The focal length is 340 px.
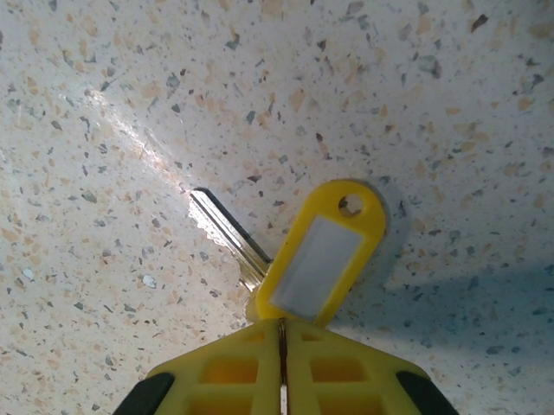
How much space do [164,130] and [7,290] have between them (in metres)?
0.081

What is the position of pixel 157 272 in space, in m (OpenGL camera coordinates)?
(-0.036, -0.019, -0.102)

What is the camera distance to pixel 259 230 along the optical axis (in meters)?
0.093

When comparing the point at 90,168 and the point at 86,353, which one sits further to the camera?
the point at 86,353

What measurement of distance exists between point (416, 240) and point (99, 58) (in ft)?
0.303

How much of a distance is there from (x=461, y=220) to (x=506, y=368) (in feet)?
0.161

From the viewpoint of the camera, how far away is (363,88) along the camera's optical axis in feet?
0.254

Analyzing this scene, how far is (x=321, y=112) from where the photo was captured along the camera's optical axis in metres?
0.080

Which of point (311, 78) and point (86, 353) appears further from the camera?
point (86, 353)

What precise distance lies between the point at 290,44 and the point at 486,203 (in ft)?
0.198

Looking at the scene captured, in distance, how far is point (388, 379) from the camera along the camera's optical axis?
2.39 inches

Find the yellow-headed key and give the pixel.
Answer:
(322, 256)

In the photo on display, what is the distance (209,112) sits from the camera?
0.084 metres

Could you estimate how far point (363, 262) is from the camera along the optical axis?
8.9 centimetres

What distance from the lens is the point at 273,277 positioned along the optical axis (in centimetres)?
9.3

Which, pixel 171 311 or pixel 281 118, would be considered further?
pixel 171 311

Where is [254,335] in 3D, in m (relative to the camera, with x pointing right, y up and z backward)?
(-0.006, -0.030, -0.081)

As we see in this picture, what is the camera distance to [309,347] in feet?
0.241
